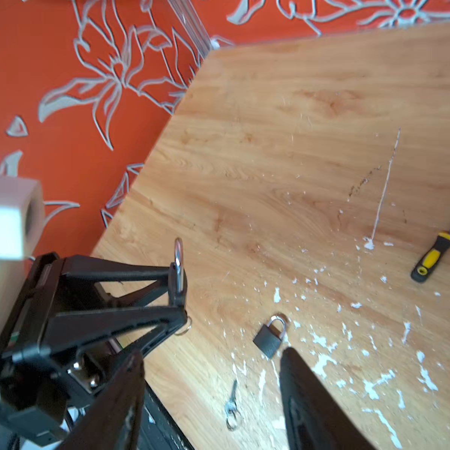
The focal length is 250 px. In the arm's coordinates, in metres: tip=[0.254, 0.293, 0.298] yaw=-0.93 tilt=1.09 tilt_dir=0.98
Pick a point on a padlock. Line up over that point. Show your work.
Padlock: at (268, 341)
Going straight down, the gripper lands at: (337, 367)
Gap right in the picture ≈ -0.079 m
Gap up in the picture ≈ 0.030 m
Picture right, in the arm's axes = (cos(yaw), sin(yaw)) = (cos(-0.93), sin(-0.93)) = (0.598, -0.802)
Picture up, in the arm's axes = (-sin(yaw), cos(yaw)) = (0.802, 0.598)
Move = gap right * picture right + gap up * picture up = -0.079 * (0.598, -0.802) + 0.030 * (0.802, 0.598) = (-0.023, 0.081) m
Target = tip + move = (0.254, 0.293) + (-0.023, 0.081) = (0.231, 0.374) m
Distance to move = sqrt((-0.023)^2 + 0.081^2) = 0.084 m
Lined up to begin with (within 0.02 m)? 0.084 >= 0.02, so no
